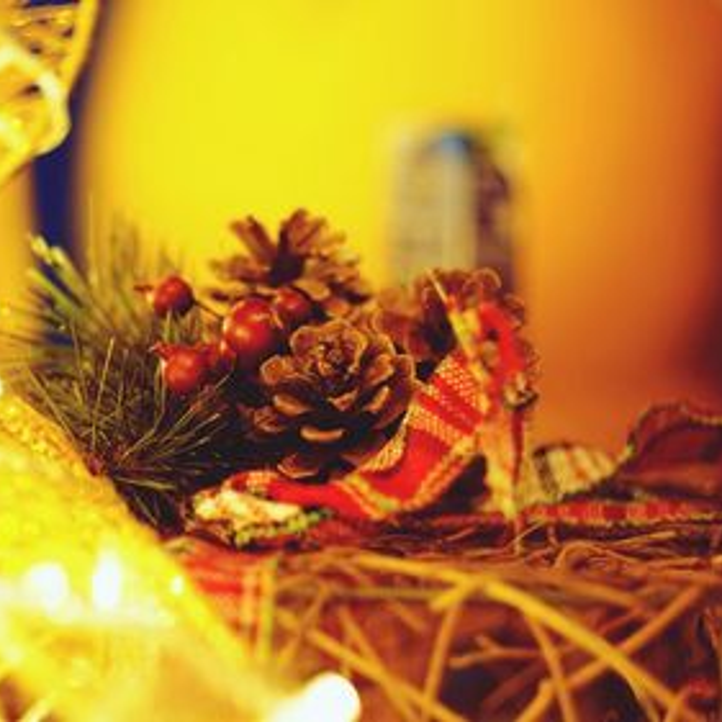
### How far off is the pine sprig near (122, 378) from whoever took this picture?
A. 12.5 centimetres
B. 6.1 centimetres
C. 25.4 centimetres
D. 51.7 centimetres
D. 51.7 centimetres

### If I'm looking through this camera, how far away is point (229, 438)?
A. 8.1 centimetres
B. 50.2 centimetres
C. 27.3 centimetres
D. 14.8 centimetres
B. 50.2 centimetres

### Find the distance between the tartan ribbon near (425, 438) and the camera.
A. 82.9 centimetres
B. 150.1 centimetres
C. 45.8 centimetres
C. 45.8 centimetres

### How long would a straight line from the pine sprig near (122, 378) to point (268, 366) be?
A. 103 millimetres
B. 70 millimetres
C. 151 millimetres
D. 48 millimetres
D. 48 millimetres

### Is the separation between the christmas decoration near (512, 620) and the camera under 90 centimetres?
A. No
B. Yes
B. Yes

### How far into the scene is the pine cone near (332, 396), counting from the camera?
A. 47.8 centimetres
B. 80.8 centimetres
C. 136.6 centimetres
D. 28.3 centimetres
A. 47.8 centimetres

